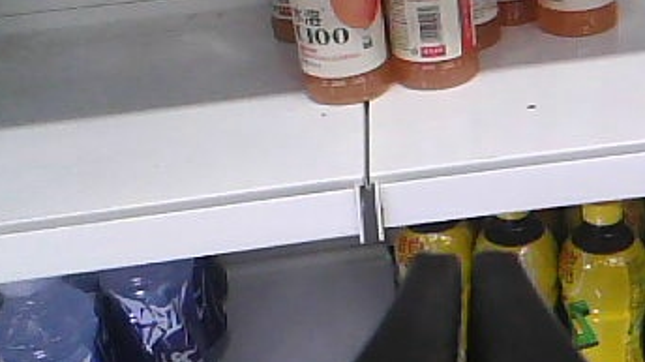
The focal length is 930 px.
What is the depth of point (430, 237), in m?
0.720
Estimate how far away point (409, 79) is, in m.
0.666
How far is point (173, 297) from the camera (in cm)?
76.0
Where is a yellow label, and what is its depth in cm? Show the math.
Pixel: (602, 286)
Edges: (569, 316), (644, 316)
Size in pixels = 644 - 569 = 75 px
Real size ≈ 5.7 cm
Distance = focal length · real size / size in pixels = 930 · 5.7 / 75 = 70.7 cm
